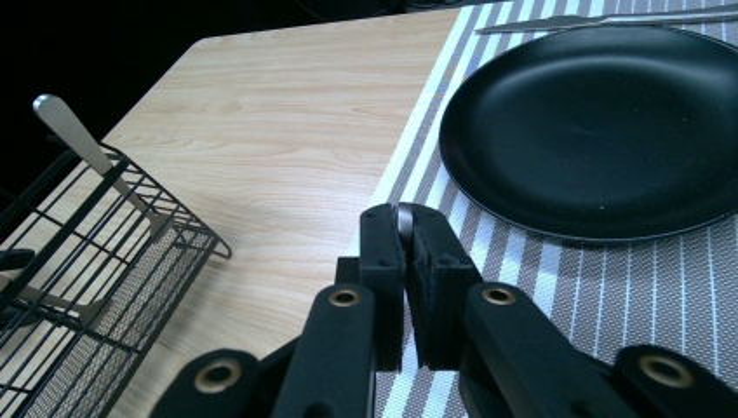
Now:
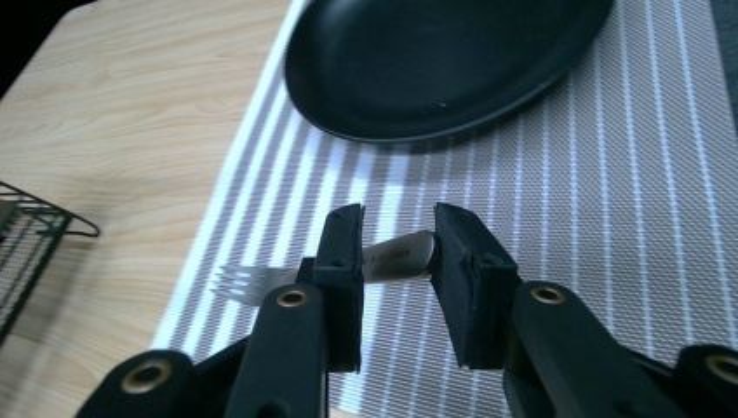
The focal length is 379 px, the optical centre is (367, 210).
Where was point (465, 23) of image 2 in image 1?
[620, 132]
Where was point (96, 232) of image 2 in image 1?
[229, 254]
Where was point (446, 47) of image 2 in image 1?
[601, 151]
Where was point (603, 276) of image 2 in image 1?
out of view
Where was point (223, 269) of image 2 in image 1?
hidden
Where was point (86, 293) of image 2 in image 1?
[216, 311]
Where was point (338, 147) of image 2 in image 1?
[486, 223]
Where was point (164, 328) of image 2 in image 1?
hidden
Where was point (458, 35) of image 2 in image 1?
[613, 142]
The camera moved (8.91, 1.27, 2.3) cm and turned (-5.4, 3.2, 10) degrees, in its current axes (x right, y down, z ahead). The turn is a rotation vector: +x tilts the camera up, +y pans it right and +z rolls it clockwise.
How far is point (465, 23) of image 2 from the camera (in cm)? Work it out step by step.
Match in image 1: (620, 132)
Lens distortion: small
With the camera's turn undone = (620, 132) rotated by (5.4, -3.2, -10) degrees = (577, 56)
Disparity in x = 577 - 465 = 112 px
Pixels from centre = 577 - 367 = 210 px
Depth = (focal length × move right - pixels from centre × move ahead) / disparity = (379 × 8.91 - 210 × 2.3) / 112 = (3376.89 - 483) / 112 = 2893.89 / 112 = 25.8 cm
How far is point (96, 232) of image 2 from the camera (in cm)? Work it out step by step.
Match in image 1: (229, 254)
Lens distortion: small
With the camera's turn undone = (229, 254) rotated by (5.4, -3.2, -10) degrees = (213, 244)
Disparity in x = 213 - 96 = 117 px
Pixels from centre = 213 - 367 = -154 px
Depth = (focal length × move right - pixels from centre × move ahead) / disparity = (379 × 8.91 - (-154) × 2.3) / 117 = (3376.89 - (-354.2)) / 117 = 3731.09 / 117 = 31.9 cm
